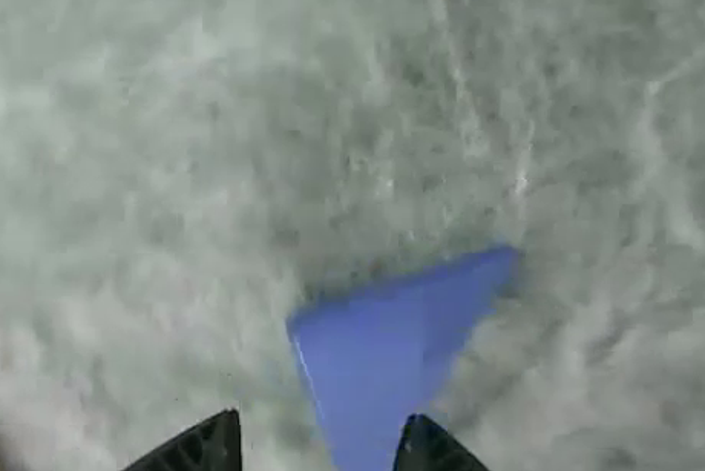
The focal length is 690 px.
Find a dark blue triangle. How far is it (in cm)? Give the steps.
Pixel: (396, 342)
Edge pixels: (312, 307), (441, 384)
Apparent size = sqrt((441 - 312)^2 + (384 - 307)^2) = 150 px
True size: about 3.3 cm
Depth = focal length * true size / apparent size = 690 * 3.3 / 150 = 15.2 cm
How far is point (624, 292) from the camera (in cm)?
14.2
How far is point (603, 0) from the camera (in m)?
0.129
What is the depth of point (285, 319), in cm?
15.0
